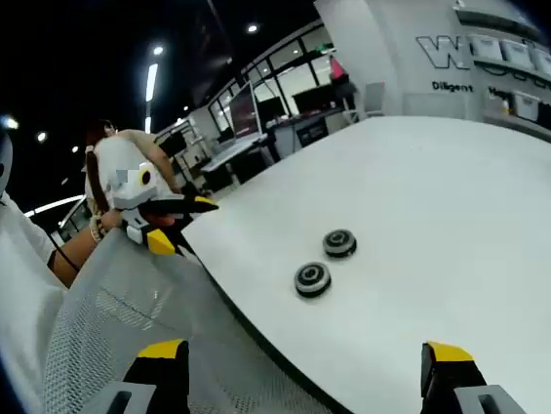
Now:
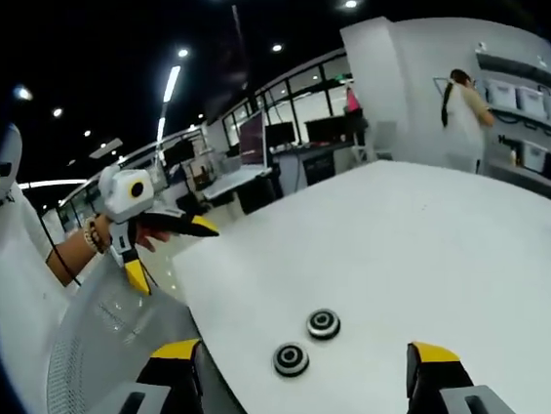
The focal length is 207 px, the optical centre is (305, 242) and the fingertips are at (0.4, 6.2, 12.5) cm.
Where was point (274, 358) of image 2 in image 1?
[295, 280]
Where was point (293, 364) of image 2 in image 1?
[315, 281]
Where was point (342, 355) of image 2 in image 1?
[360, 275]
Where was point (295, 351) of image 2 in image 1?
[315, 268]
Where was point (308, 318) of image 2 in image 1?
[324, 239]
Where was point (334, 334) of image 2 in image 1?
[351, 251]
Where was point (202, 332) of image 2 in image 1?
[217, 279]
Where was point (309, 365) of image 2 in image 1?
[330, 281]
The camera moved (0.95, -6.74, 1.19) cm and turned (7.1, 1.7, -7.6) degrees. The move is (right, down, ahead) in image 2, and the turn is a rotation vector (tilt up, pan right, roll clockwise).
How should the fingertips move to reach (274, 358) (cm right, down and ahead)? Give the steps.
Match in image 1: (295, 280)
Lens distortion: too large to triangulate
Depth by eye ≈ 21.4 cm
Right of the camera ≈ -3.7 cm
Down from the camera ≈ 13.6 cm
Offset = (right, down, depth) - fingertips = (-3.7, 13.6, 21.4) - (0.4, 6.2, 12.5) = (-4.1, 7.4, 8.9) cm
Between the fingers? no
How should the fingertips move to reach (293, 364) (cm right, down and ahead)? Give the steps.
Match in image 1: (315, 281)
Lens distortion: too large to triangulate
Depth by eye ≈ 20.3 cm
Right of the camera ≈ -1.4 cm
Down from the camera ≈ 13.7 cm
Offset = (right, down, depth) - fingertips = (-1.4, 13.7, 20.3) - (0.4, 6.2, 12.5) = (-1.8, 7.5, 7.8) cm
Between the fingers? no
